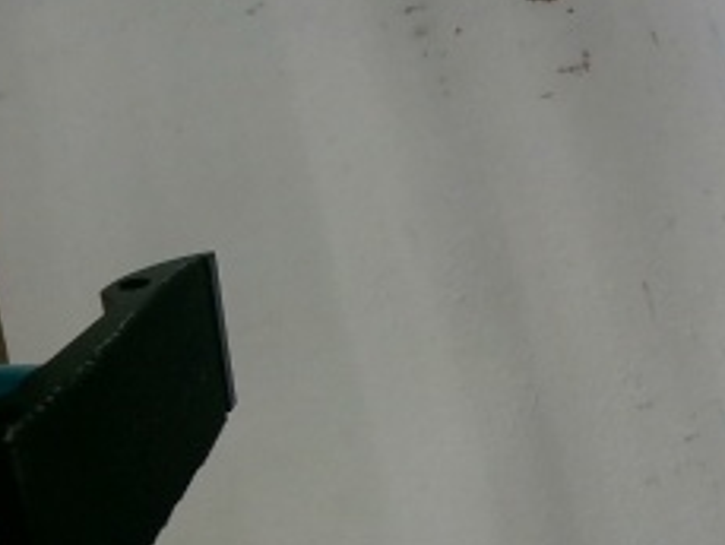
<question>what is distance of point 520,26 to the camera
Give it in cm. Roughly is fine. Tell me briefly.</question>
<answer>From the viewpoint of this photo, point 520,26 is 27 cm away.</answer>
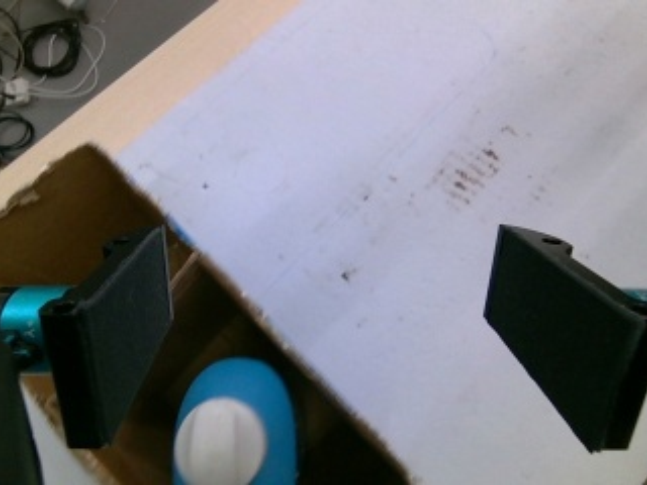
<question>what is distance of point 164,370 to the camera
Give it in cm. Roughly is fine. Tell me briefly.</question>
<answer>From the viewpoint of this photo, point 164,370 is 33 cm away.</answer>
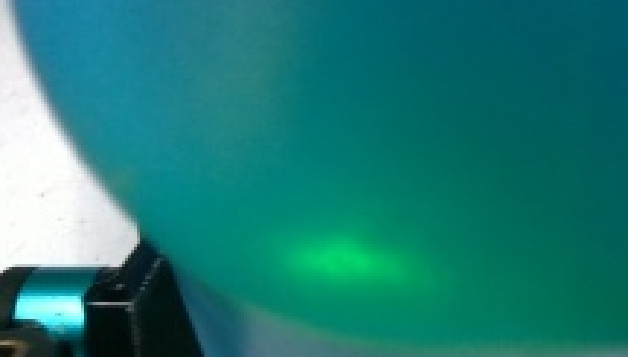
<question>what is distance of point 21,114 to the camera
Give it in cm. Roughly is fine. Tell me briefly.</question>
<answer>From the viewpoint of this photo, point 21,114 is 24 cm away.</answer>
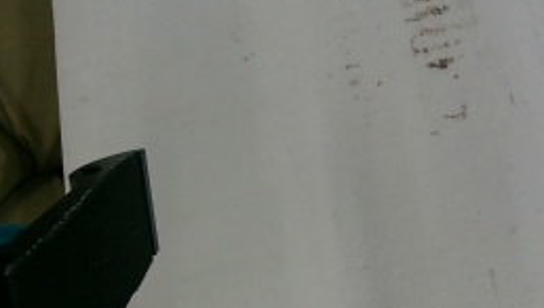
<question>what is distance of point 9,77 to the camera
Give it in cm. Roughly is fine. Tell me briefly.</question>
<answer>From the viewpoint of this photo, point 9,77 is 44 cm away.</answer>
